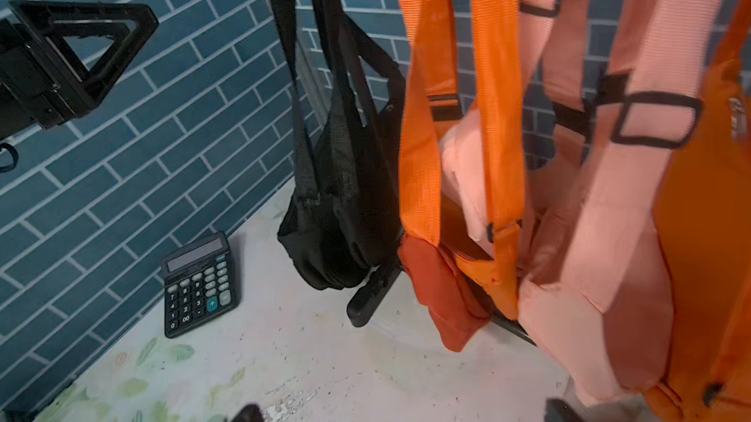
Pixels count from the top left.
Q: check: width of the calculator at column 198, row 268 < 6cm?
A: no
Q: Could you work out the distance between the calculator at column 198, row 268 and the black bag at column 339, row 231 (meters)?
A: approx 0.335m
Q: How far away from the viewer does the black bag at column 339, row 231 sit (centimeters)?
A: 46.9cm, roughly.
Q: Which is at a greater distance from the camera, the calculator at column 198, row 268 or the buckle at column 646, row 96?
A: The calculator is the more distant one.
